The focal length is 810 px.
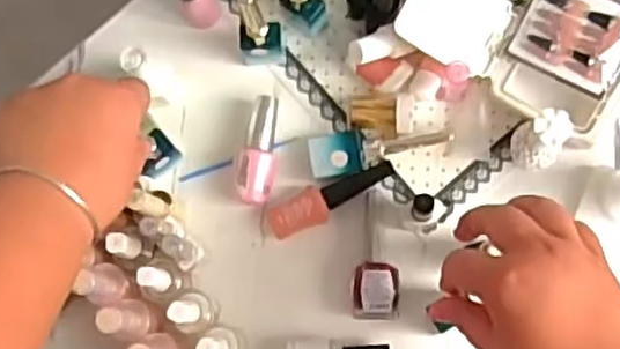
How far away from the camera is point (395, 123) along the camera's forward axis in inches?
23.90

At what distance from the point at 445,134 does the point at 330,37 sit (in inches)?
4.68

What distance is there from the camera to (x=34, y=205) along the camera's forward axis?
1.341 feet

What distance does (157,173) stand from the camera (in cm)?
61.6

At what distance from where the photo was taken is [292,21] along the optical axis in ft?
2.12

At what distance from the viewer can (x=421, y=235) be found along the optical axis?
60.8cm

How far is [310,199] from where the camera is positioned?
23.77 inches

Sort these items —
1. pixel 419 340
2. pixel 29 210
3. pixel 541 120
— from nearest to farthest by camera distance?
pixel 29 210
pixel 541 120
pixel 419 340

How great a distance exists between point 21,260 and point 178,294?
0.21 m

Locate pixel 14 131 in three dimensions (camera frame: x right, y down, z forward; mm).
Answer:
(-165, -24, 459)

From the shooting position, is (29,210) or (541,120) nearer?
(29,210)

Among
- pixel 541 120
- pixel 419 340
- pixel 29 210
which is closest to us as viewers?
pixel 29 210

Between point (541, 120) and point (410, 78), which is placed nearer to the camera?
point (541, 120)

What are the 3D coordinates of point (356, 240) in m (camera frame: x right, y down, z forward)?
(0.036, 0.051, 0.613)

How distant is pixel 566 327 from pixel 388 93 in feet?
0.86

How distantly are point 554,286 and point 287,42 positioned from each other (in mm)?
315

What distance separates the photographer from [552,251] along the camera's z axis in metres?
0.44

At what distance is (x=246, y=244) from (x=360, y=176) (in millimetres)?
101

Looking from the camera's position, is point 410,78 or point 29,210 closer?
point 29,210

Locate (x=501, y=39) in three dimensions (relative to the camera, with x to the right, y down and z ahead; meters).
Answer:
(0.142, -0.099, 0.599)

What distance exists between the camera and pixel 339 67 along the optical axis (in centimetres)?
64.1

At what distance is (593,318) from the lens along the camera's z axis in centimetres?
41.6

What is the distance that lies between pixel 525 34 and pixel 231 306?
0.30 m
